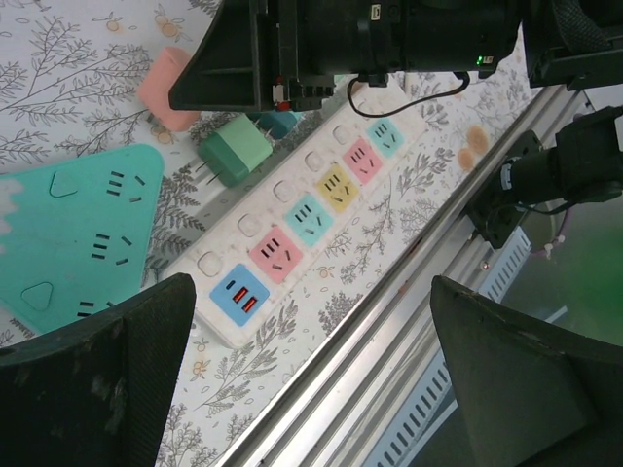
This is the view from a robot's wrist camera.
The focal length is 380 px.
**If you rotated this photo by 180 degrees, would the aluminium table rail near (x=389, y=321) be the lower of the two, compared with the power strip near (x=302, y=219)?
(1) no (2) yes**
(1) no

**In a mirror-image copy of this photo, is the green plug near (x=234, y=151) to the left or right of the aluminium table rail near (x=389, y=321)?
(1) right (2) left**
(1) right

**From the camera's viewpoint, would 'go left of the green plug near (x=234, y=151)' be a good hint for finding the aluminium table rail near (x=389, y=321)?
(1) yes (2) no**
(2) no

